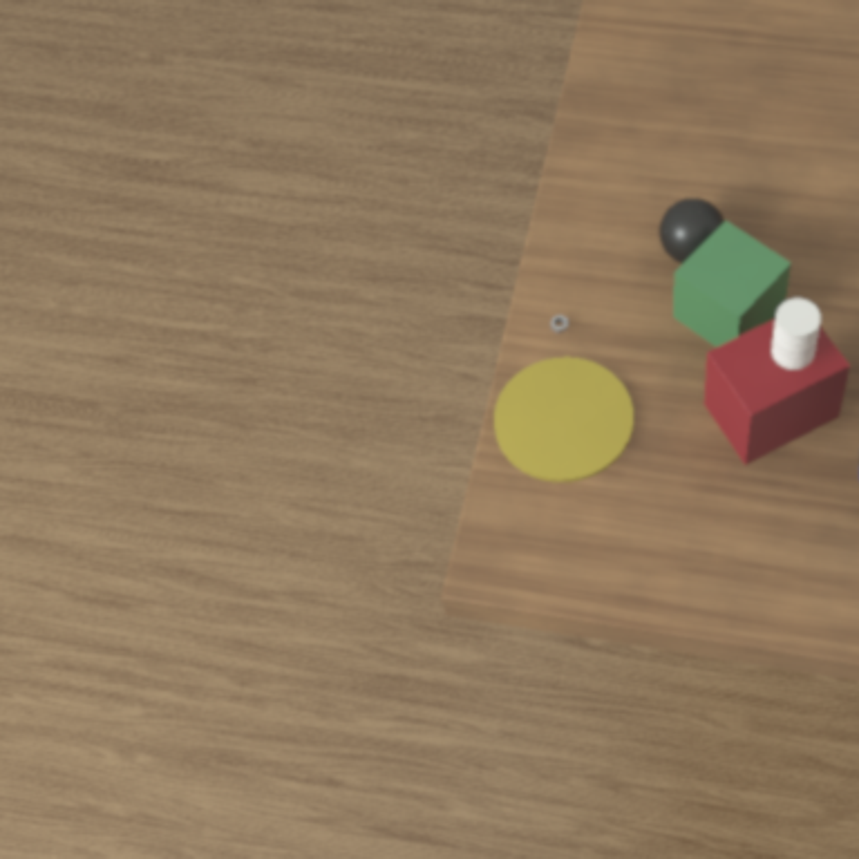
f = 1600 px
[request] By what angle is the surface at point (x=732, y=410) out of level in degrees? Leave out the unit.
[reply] 89
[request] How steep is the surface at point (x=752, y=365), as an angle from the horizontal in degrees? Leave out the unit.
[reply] 0
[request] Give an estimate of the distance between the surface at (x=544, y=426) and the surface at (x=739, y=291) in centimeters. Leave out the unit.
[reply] 14.2
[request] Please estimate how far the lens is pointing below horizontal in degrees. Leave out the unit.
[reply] 60
